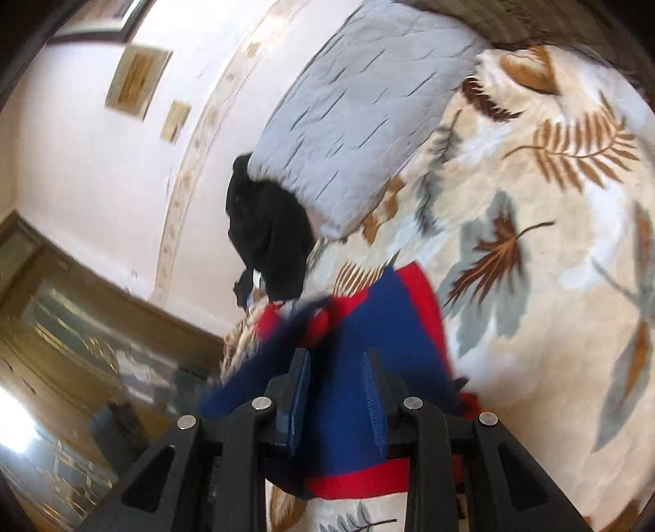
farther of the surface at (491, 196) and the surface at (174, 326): the surface at (174, 326)
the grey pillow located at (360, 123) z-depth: 38.3 centimetres
